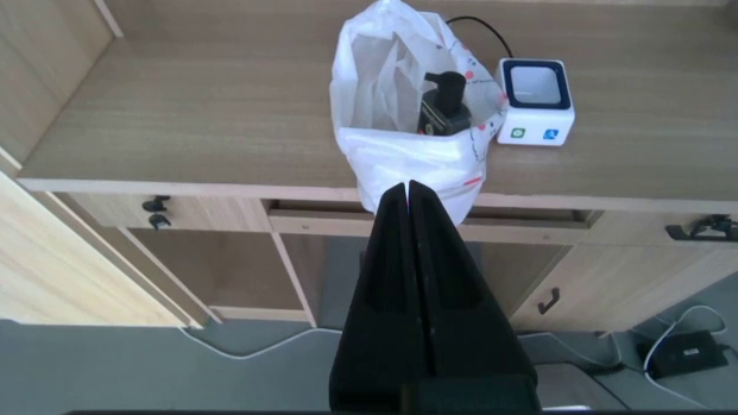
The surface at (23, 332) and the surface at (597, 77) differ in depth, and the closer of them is the surface at (597, 77).
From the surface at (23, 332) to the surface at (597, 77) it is 161.4 centimetres.
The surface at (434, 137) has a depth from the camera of 44.4 centimetres.
